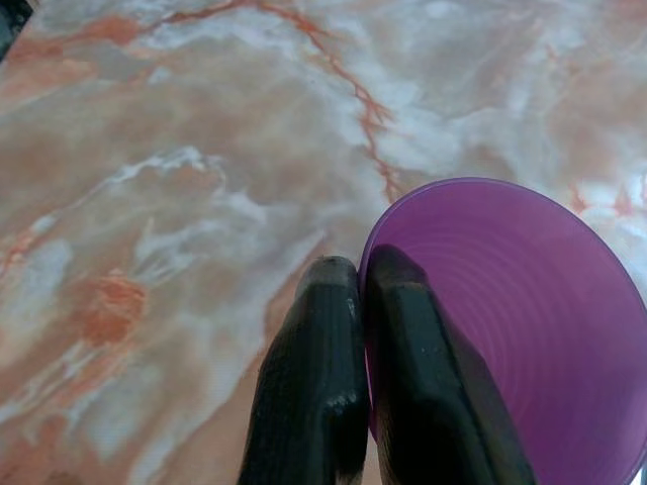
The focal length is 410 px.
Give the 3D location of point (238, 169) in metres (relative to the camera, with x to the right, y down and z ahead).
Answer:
(-0.059, -0.046, 0.260)

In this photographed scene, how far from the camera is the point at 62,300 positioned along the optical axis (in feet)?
0.723

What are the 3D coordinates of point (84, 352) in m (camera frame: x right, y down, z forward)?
(-0.124, 0.055, 0.204)

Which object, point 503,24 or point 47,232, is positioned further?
point 503,24

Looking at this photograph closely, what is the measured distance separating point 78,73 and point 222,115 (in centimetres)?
14.6

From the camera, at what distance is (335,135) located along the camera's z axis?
0.883ft

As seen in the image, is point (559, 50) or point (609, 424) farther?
point (559, 50)

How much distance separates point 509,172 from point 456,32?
0.144 metres

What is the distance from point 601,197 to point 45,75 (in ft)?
1.363

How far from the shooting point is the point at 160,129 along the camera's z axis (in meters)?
0.286

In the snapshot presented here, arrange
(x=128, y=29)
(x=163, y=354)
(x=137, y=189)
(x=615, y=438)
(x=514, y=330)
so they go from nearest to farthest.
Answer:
(x=615, y=438)
(x=514, y=330)
(x=163, y=354)
(x=137, y=189)
(x=128, y=29)

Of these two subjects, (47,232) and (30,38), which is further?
(30,38)

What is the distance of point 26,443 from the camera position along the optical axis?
18.4 cm

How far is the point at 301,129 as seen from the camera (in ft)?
0.901

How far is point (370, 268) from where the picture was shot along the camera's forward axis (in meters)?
0.088

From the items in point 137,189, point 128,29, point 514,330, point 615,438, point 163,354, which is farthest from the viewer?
point 128,29

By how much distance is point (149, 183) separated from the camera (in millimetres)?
260

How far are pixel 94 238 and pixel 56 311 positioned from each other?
0.046 metres

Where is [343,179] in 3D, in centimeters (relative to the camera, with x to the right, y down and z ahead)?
(0.7, -3.8, 24.9)

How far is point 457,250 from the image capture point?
128mm

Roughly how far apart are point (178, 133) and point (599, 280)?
262 mm

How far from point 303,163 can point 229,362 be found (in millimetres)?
128

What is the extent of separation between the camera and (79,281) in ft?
0.741
